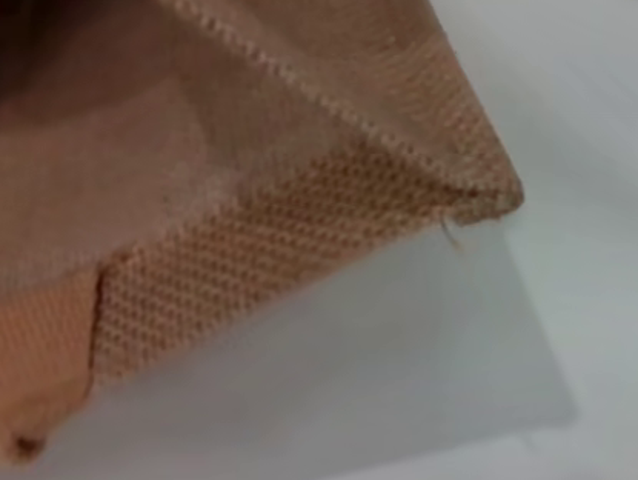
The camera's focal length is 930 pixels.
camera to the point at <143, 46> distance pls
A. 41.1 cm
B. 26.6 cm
B.
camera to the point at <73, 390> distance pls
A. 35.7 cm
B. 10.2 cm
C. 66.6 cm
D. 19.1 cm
D.
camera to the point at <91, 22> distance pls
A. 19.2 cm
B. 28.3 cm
B.
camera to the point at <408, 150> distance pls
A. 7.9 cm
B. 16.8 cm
B.
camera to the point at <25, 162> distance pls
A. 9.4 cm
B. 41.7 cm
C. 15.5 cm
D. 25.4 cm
D.
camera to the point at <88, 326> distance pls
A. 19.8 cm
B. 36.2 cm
A.
